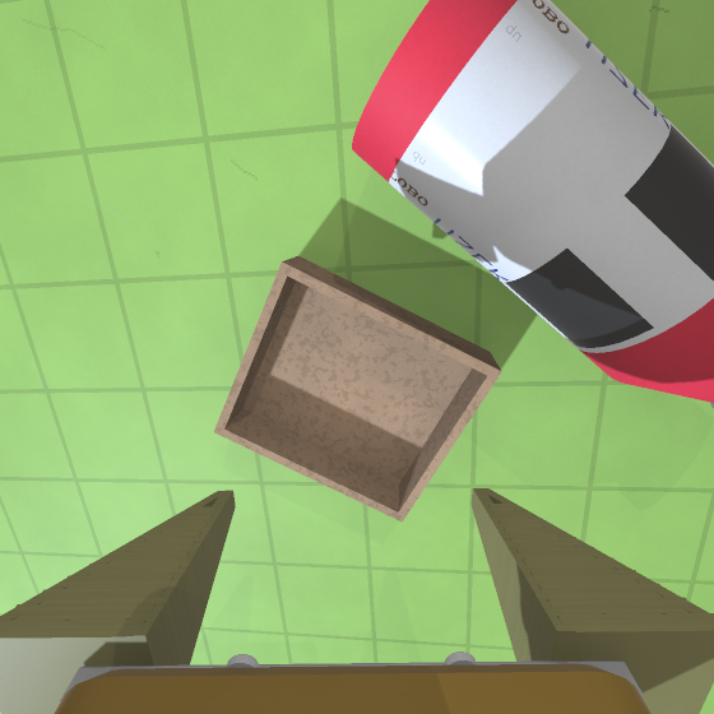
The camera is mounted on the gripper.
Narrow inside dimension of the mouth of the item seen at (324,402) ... 3 inches
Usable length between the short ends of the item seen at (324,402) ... 3 inches
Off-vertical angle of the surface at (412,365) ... 90°
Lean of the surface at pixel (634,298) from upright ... 68°
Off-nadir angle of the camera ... 20°
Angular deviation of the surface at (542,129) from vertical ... 90°
